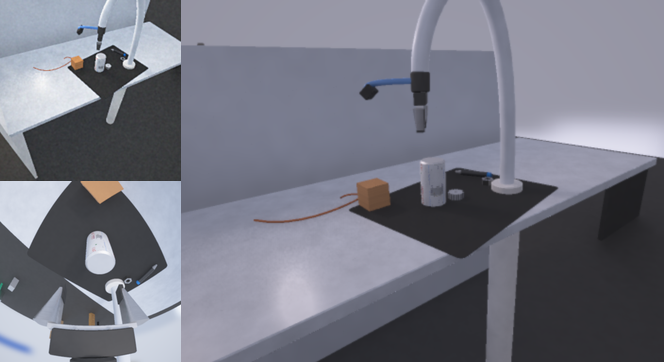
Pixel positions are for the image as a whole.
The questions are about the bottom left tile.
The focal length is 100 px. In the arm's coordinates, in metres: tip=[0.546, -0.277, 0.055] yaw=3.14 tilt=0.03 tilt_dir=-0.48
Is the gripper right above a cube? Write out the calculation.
Cube: at (102, 189)
Spot straight below the gripper: (91, 254)
Offset right in the picture ≈ 0.017 m
Offset up in the picture ≈ 0.130 m
Picture right, in the arm's axes = (cos(yaw), sin(yaw)) = (cos(3.14), sin(3.14)) = (-1.000, 0.002)
Picture up, in the arm's axes = (-sin(yaw), cos(yaw)) = (-0.002, -1.000)
Move = offset right * picture right + offset up * picture up = 0.017 * (-1.000, 0.002) + 0.130 * (-0.002, -1.000) = (-0.017, -0.130) m
Goal = tip + move = (0.546, -0.277) + (-0.017, -0.130) = (0.529, -0.407) m
Distance to move = sqrt((-0.017)^2 + (-0.130)^2) = 0.131 m
Lined up (within 0.02 m)? 0.131 >= 0.02, so no
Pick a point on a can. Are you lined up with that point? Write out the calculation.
Can: at (99, 254)
Spot straight below the gripper: (91, 254)
Offset right in the picture ≈ 0.015 m
Offset up in the picture ≈ 0.004 m
Picture right, in the arm's axes = (cos(yaw), sin(yaw)) = (cos(3.14), sin(3.14)) = (-1.000, 0.002)
Picture up, in the arm's axes = (-sin(yaw), cos(yaw)) = (-0.002, -1.000)
Move = offset right * picture right + offset up * picture up = 0.015 * (-1.000, 0.002) + 0.004 * (-0.002, -1.000) = (-0.015, -0.004) m
Goal = tip + move = (0.546, -0.277) + (-0.015, -0.004) = (0.531, -0.281) m
Distance to move = sqrt((-0.015)^2 + (-0.004)^2) = 0.016 m
Lined up (within 0.02 m)? 0.016 < 0.02, so yes
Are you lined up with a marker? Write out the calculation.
Marker: at (146, 274)
Spot straight below the gripper: (91, 254)
Offset right in the picture ≈ 0.249 m
Offset up in the picture ≈ -0.146 m
Picture right, in the arm's axes = (cos(yaw), sin(yaw)) = (cos(3.14), sin(3.14)) = (-1.000, 0.002)
Picture up, in the arm's axes = (-sin(yaw), cos(yaw)) = (-0.002, -1.000)
Move = offset right * picture right + offset up * picture up = 0.249 * (-1.000, 0.002) + (-0.146) * (-0.002, -1.000) = (-0.249, 0.146) m
Goal = tip + move = (0.546, -0.277) + (-0.249, 0.146) = (0.297, -0.131) m
Distance to move = sqrt((-0.249)^2 + 0.146^2) = 0.289 m
Lined up (within 0.02 m)? 0.289 >= 0.02, so no
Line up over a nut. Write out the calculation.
Nut: at (127, 278)
Spot straight below the gripper: (91, 254)
Offset right in the picture ≈ 0.161 m
Offset up in the picture ≈ -0.173 m
Picture right, in the arm's axes = (cos(yaw), sin(yaw)) = (cos(3.14), sin(3.14)) = (-1.000, 0.002)
Picture up, in the arm's axes = (-sin(yaw), cos(yaw)) = (-0.002, -1.000)
Move = offset right * picture right + offset up * picture up = 0.161 * (-1.000, 0.002) + (-0.173) * (-0.002, -1.000) = (-0.161, 0.173) m
Goal = tip + move = (0.546, -0.277) + (-0.161, 0.173) = (0.385, -0.104) m
Distance to move = sqrt((-0.161)^2 + 0.173^2) = 0.236 m
Lined up before moving (within 0.02 m)? 0.236 >= 0.02, so no
